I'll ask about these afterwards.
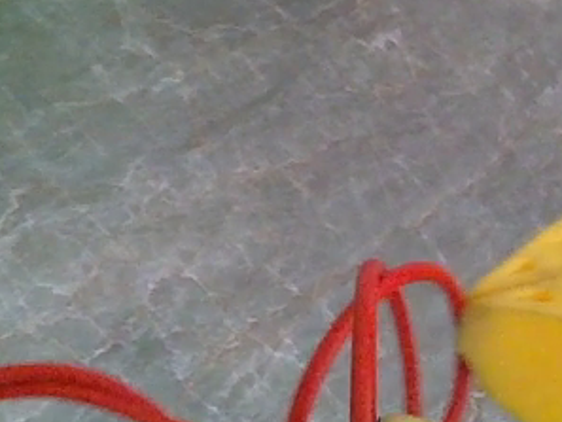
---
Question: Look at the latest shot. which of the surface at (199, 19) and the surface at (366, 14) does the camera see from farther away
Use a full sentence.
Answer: Between the surface at (199, 19) and the surface at (366, 14), the more distant from the lens is the surface at (366, 14).

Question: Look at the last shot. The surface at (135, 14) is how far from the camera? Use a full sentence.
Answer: Seen from the camera, the surface at (135, 14) lies at a depth of 327 millimeters.

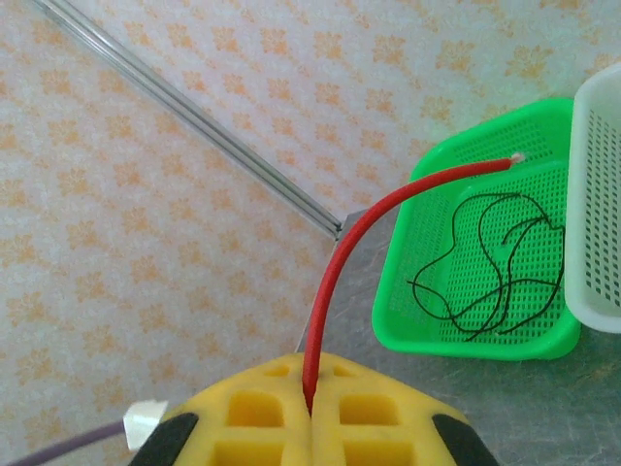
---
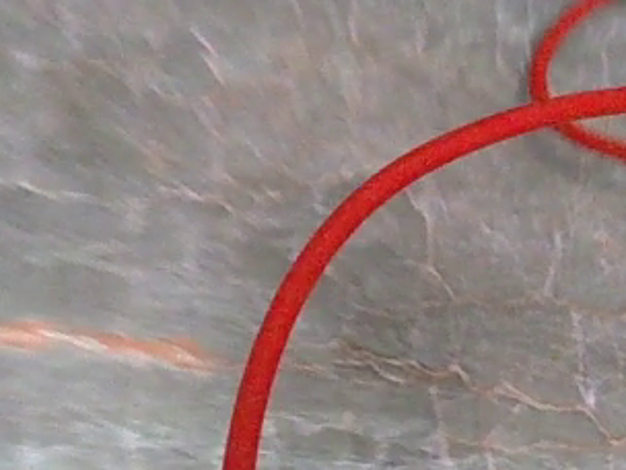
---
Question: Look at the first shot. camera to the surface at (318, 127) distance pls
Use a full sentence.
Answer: The camera depth at the surface at (318, 127) is 358 millimeters.

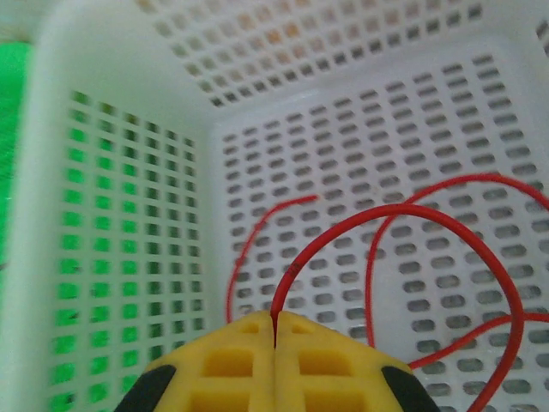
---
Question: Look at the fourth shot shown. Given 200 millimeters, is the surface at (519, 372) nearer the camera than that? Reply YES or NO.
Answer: YES

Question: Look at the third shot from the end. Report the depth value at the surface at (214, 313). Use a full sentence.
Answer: Along the camera's viewing axis, the surface at (214, 313) is 789 millimeters out.

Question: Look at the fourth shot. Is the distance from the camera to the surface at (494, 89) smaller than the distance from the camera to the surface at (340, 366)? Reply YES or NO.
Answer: NO

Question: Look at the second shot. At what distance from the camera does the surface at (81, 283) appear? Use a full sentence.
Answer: Seen from the camera, the surface at (81, 283) lies at a depth of 652 millimeters.

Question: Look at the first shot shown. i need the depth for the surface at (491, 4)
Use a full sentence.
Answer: The camera sees the surface at (491, 4) at a depth of 453 millimeters.

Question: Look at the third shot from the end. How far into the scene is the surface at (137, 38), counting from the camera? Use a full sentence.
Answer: The estimated depth of the surface at (137, 38) from the camera is 709 millimeters.

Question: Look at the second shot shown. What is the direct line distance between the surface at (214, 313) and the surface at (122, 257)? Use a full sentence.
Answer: As the crow flies, the surface at (214, 313) to the surface at (122, 257) is 211 millimeters.

